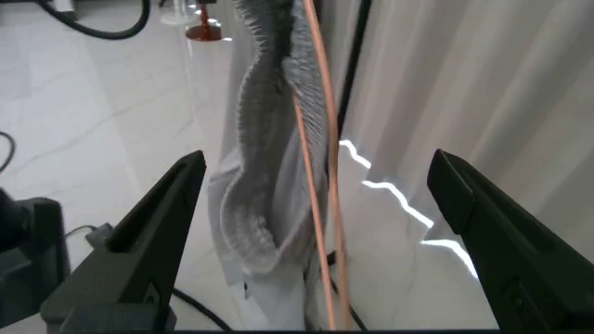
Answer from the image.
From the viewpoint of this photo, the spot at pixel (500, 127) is 39.8 inches away.
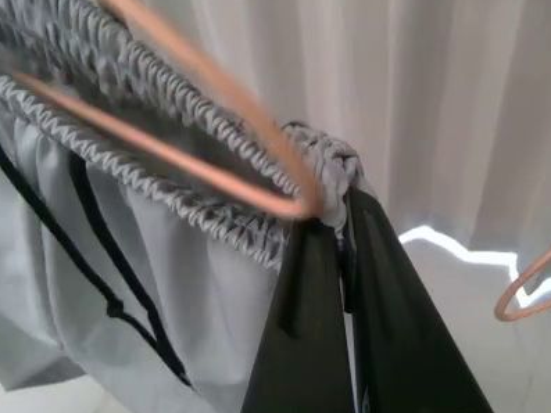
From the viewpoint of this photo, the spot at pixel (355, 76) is 46.8 inches away.
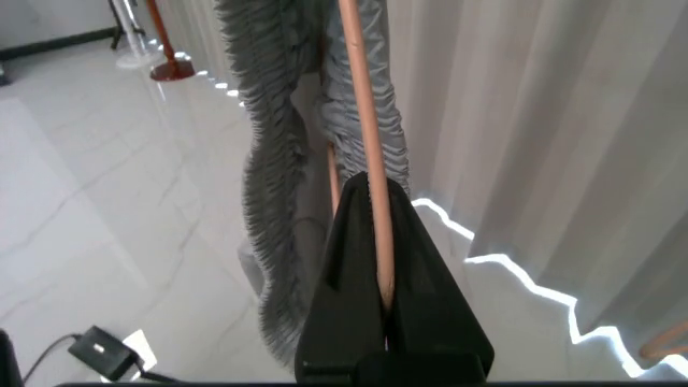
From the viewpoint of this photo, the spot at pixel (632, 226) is 38.0 inches away.
